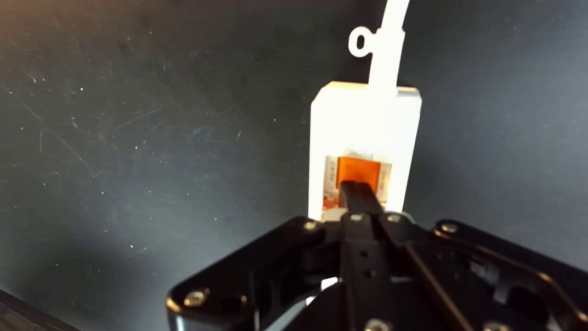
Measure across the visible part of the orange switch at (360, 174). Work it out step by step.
Real size: about 2.2 cm
Endpoints: (336, 172), (379, 177)
Size in pixels = sqrt((379 - 336)^2 + (177 - 172)^2) = 43 px
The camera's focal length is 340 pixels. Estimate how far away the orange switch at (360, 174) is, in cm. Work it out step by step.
Depth = focal length * real size / size in pixels = 340 * 2.2 / 43 = 17.4 cm
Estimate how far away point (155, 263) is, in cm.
33.0
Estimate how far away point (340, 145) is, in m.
0.174
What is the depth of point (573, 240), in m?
0.194
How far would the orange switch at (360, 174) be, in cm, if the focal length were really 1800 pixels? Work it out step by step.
Depth = focal length * real size / size in pixels = 1800 * 2.2 / 43 = 92.1 cm
